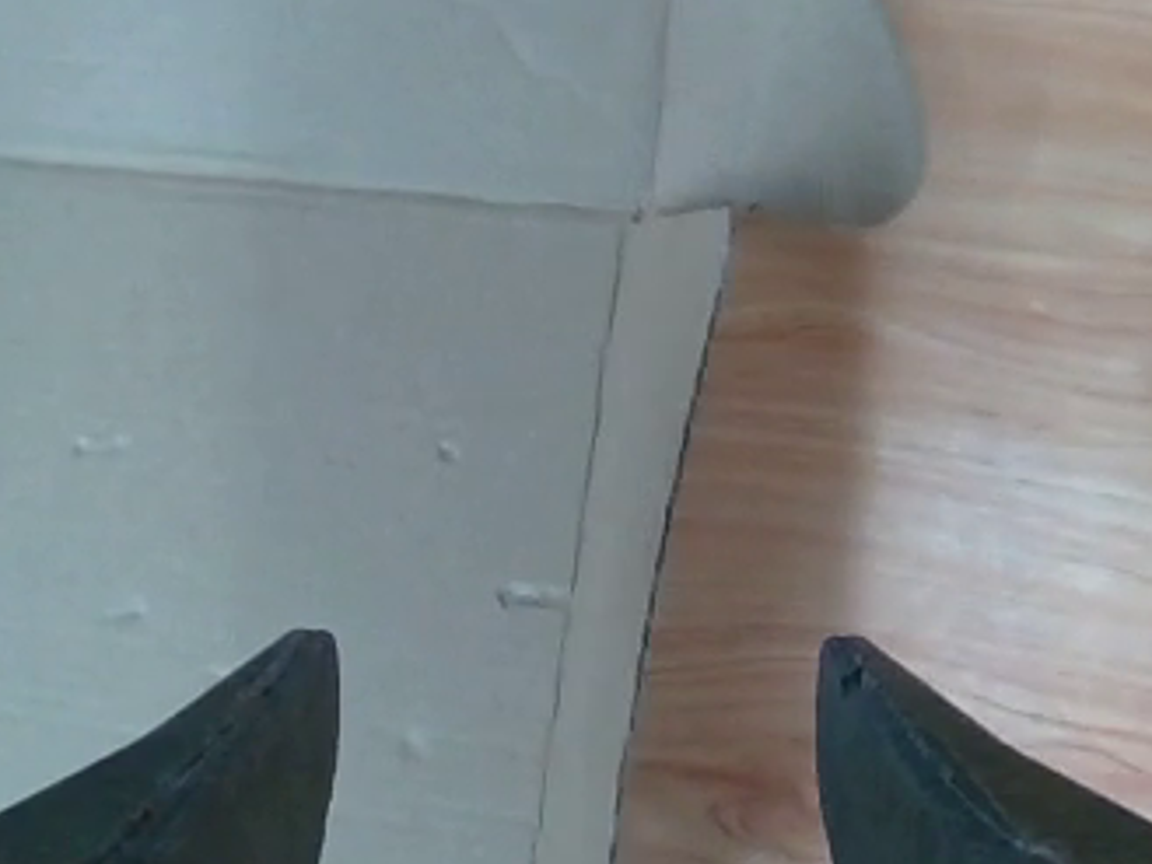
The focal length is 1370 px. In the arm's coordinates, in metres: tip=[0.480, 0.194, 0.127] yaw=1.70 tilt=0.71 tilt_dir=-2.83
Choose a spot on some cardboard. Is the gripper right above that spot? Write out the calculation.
Cardboard: at (54, 267)
Where the gripper would land: (639, 492)
Offset right in the image ≈ -0.115 m
Offset up in the image ≈ 0.040 m
Image right, in the arm's axes = (cos(yaw), sin(yaw)) = (cos(1.70), sin(1.70)) = (-0.129, 0.992)
Image up, in the arm's axes = (-sin(yaw), cos(yaw)) = (-0.992, -0.129)
Move = offset right × image right + offset up × image up = -0.115 × (-0.129, 0.992) + 0.040 × (-0.992, -0.129) = (-0.025, -0.119) m
Goal = tip + move = (0.480, 0.194) + (-0.025, -0.119) = (0.455, 0.075) m
Distance to move = √((-0.025)² + (-0.119)²) = 0.122 m
Lined up (within 0.02 m)? 0.122 ≥ 0.02, so no
